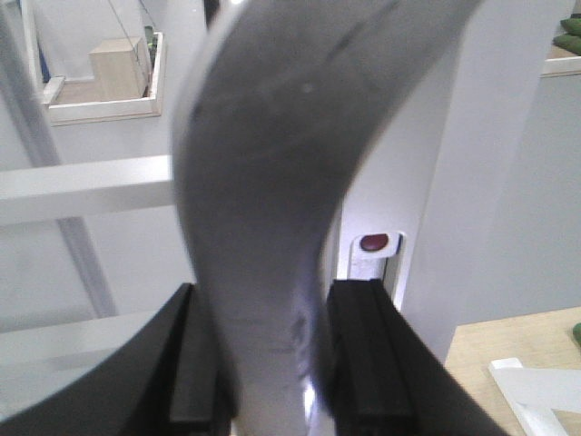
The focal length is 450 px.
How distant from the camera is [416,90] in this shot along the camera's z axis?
0.177 metres

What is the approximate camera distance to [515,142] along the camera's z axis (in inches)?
7.43

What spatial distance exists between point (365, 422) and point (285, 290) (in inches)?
0.94

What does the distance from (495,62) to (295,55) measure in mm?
142

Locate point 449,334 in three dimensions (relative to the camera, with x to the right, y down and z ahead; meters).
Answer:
(0.100, 0.079, 0.266)

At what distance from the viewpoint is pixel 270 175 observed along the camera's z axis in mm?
62

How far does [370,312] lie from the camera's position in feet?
0.312

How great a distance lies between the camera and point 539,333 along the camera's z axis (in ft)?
4.054

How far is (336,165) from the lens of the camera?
6.2cm

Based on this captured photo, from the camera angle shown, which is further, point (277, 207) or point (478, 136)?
point (478, 136)

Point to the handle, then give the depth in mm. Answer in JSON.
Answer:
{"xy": [273, 208], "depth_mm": 65}

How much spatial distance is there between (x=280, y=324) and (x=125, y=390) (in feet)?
0.088

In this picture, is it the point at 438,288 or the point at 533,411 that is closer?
the point at 438,288

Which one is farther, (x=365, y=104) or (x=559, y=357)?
(x=559, y=357)

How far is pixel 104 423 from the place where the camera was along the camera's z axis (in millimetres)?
63

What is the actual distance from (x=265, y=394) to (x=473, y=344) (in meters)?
1.295

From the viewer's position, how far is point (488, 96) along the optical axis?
0.174m

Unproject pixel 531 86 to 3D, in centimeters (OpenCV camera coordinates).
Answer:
(9.8, -4.5, 17.7)
